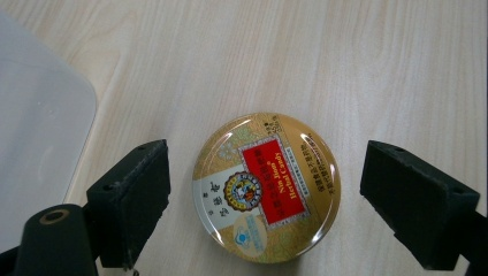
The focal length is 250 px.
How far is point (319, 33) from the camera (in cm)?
16.3
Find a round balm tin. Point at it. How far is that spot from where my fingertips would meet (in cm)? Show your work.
Where the fingertips would meet: at (265, 154), depth ≈ 11.4 cm
Round balm tin: at (266, 181), depth ≈ 11.7 cm
Forward = object depth - fingertip depth = 11.7 - 11.4 = 0.3 cm
Right of the fingertips ≈ 0.1 cm
Down from the fingertips ≈ 1.3 cm
Distance = √(forward² + right² + down²) = √(0.3² + 0.1² + 1.3²) = 1.3 cm
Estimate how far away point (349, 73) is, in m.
0.156
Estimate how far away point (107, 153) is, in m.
0.145
